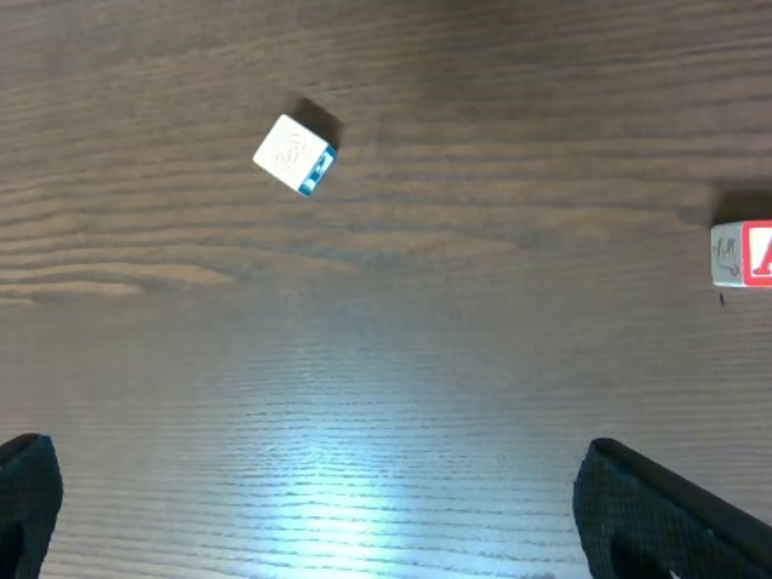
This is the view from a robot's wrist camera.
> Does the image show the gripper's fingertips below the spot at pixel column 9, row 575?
No.
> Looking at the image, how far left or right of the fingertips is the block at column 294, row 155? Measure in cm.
Left: 0.9 cm.
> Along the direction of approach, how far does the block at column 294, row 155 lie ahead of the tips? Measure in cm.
22.1 cm.
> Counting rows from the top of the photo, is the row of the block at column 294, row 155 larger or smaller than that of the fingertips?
Smaller.
